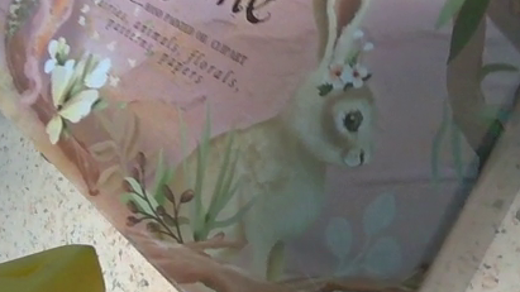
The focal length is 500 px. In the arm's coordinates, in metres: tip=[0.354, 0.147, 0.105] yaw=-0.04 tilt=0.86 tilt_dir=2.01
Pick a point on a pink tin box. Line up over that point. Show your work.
Pink tin box: at (294, 68)
Going straight down, the gripper lands at: (349, 266)
Error right in the image ≈ -0.013 m
Error up in the image ≈ 0.044 m
Image right, in the arm's axes = (cos(yaw), sin(yaw)) = (cos(-0.04), sin(-0.04)) = (0.999, -0.040)
Image up, in the arm's axes = (-sin(yaw), cos(yaw)) = (0.040, 0.999)
Move = error right * image right + error up * image up = -0.013 * (0.999, -0.040) + 0.044 * (0.040, 0.999) = (-0.011, 0.044) m
Goal = tip + move = (0.354, 0.147) + (-0.011, 0.044) = (0.343, 0.191) m
Distance to move = sqrt((-0.011)^2 + 0.044^2) = 0.045 m
Already lined up (within 0.02 m)? 0.045 >= 0.02, so no
